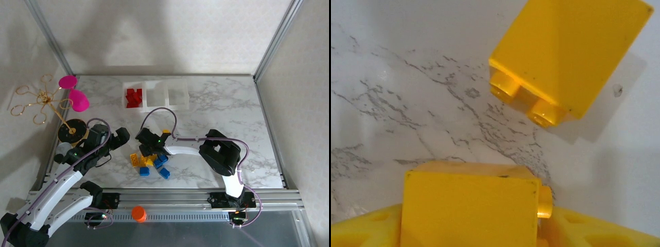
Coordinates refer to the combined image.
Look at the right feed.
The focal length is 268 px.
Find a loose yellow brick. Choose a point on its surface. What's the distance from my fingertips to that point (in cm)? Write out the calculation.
Where the fingertips would meet: at (477, 219), depth ~ 9.3 cm
Loose yellow brick: at (568, 39), depth ~ 7.5 cm
Forward = object depth - fingertip depth = 7.5 - 9.3 = -1.8 cm
Right of the fingertips ~ 2.5 cm
Down from the fingertips ~ -5.8 cm
Total distance = sqrt(forward**2 + right**2 + down**2) = sqrt((-1.8)**2 + 2.5**2 + (-5.8)**2) = 6.6 cm
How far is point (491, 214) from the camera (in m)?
0.075
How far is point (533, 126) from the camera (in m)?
0.106
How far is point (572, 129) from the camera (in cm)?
10.5
